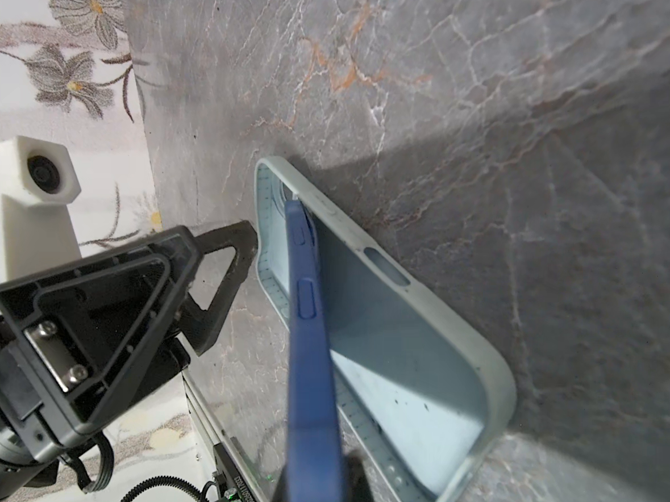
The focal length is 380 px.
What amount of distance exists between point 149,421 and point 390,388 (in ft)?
2.028

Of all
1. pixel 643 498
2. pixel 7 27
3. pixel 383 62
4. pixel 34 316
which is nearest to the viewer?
pixel 643 498

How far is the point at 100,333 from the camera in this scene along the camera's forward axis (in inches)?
6.48

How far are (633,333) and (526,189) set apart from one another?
0.116ft

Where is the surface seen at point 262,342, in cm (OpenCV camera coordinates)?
(-5.1, 6.1, 27.0)

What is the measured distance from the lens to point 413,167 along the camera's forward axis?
12.1cm

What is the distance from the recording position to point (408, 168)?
12.3 centimetres

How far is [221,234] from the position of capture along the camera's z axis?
215 millimetres

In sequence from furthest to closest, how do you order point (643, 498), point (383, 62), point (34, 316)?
point (34, 316), point (383, 62), point (643, 498)

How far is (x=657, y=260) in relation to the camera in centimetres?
7.3

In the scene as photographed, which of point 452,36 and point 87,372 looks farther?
point 87,372

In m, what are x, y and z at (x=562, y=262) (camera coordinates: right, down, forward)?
(0.051, 0.002, 0.088)

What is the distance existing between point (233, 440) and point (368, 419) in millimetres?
308

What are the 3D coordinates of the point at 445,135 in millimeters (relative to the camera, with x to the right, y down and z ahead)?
(31, -30, 109)

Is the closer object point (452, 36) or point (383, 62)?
point (452, 36)

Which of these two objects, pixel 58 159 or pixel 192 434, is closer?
pixel 58 159

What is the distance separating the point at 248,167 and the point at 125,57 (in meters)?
0.479

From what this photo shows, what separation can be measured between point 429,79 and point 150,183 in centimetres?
58.6

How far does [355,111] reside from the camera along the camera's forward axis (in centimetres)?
14.0

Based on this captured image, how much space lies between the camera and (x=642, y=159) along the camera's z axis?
0.239 ft

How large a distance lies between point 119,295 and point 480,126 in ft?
0.528

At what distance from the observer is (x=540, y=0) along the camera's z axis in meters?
0.083

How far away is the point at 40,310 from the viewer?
0.491 ft
